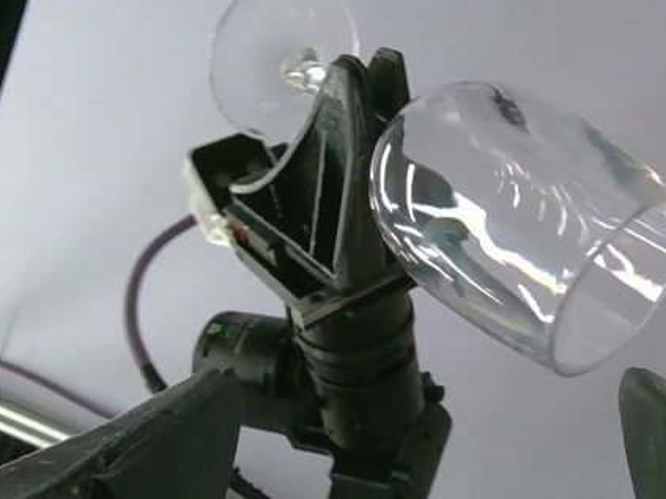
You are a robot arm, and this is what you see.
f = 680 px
From the point at (153,336), how far is the point at (594,309), in cm? Leave out the unit. 71.8
Taking depth into account, what's the distance between the point at (381,339) and the point at (468,332), in cm? Leave out the unit. 45.1
Give me the depth of the point at (468,332). Give it in cm. Leave out the unit. 75.1
What is the depth value of the point at (662,452), in cm? Leave out the unit. 11.2
What is the distance between the camera and the point at (381,339), in cm? Leave out the unit. 32.2
Camera-to-point at (594,309) range, in cm? Leave out the unit. 17.8
Depth to the point at (474,90), please. Give it in cm. Leave out the unit. 20.1
How far is the point at (38,43) located from the point at (474,90), in cm? Leave out the unit. 72.5
